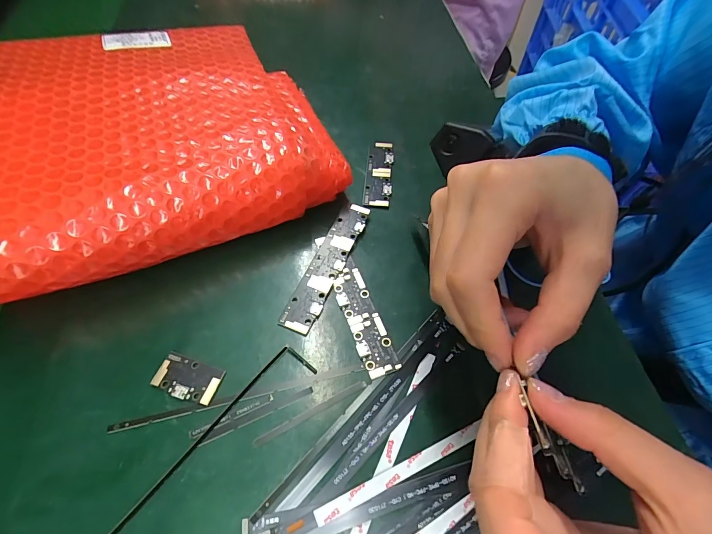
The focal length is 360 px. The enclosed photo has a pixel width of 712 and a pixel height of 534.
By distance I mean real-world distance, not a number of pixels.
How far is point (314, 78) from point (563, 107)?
9.88 inches

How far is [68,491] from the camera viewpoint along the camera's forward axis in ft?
0.592

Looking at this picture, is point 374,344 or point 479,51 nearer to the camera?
point 374,344

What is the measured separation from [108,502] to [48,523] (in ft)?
0.083

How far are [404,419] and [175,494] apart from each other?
0.123 m

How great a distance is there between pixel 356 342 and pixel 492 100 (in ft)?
0.942

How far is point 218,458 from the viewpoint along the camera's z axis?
7.54 inches

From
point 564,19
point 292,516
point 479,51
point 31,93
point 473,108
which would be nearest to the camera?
point 292,516

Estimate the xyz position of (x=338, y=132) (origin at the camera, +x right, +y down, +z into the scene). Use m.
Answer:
(-0.016, -0.128, 0.347)

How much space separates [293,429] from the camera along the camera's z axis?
0.655ft

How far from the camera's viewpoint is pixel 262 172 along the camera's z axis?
0.240m

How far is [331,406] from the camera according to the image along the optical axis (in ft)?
0.683

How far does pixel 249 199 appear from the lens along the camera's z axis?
0.237 m

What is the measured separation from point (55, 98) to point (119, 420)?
0.707 feet

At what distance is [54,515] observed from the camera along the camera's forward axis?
0.175 metres

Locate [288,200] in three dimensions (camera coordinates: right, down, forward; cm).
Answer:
(-4.6, -4.6, 25.0)

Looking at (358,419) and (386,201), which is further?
(386,201)

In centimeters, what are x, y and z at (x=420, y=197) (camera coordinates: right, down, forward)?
(5.3, -5.6, 29.8)

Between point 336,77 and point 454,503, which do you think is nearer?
point 454,503

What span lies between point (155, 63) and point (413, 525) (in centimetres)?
35.8

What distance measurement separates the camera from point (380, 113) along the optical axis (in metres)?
0.355

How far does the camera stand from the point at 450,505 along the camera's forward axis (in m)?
0.184

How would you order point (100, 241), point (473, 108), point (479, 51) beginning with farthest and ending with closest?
point (479, 51) > point (473, 108) > point (100, 241)
